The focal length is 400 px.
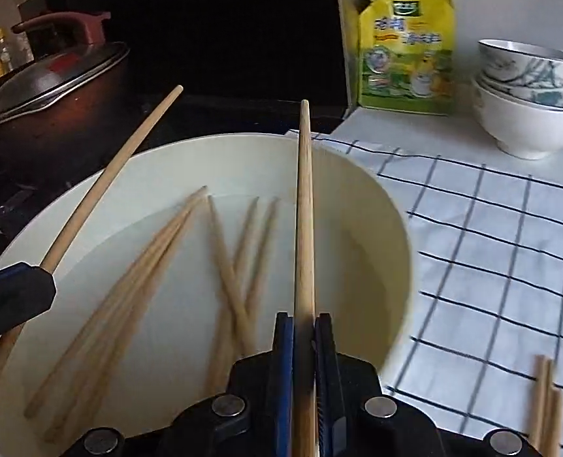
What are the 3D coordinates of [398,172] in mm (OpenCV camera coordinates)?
(111, -54, 370)

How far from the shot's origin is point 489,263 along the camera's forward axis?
0.907 feet

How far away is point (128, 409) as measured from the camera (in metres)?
0.208

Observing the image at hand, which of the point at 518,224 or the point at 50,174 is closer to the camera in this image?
the point at 518,224

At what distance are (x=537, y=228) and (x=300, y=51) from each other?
13.94 inches

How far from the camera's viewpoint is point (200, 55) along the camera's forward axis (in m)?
0.574

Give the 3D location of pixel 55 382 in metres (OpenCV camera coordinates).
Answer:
(-0.153, 0.102, 0.225)

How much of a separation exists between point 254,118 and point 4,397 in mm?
457

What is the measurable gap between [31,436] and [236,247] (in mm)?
201

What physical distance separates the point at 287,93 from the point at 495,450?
53.0 cm

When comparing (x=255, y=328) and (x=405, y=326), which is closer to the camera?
(x=405, y=326)

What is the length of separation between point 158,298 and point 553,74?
387 mm

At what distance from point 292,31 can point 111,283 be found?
0.371 m

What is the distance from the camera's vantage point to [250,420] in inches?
2.91

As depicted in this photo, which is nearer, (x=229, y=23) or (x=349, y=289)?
(x=349, y=289)

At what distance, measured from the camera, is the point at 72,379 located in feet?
0.738

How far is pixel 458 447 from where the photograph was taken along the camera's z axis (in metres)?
0.066

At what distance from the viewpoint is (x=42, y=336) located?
0.848ft

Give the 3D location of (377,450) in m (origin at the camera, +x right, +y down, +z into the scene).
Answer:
(0.018, 0.043, 0.067)

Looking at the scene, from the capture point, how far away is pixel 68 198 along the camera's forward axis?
302 mm

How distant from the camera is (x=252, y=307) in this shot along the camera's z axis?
250 mm

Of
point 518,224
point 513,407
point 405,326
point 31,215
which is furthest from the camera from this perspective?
point 31,215

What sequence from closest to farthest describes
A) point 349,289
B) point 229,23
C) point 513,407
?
point 513,407 → point 349,289 → point 229,23
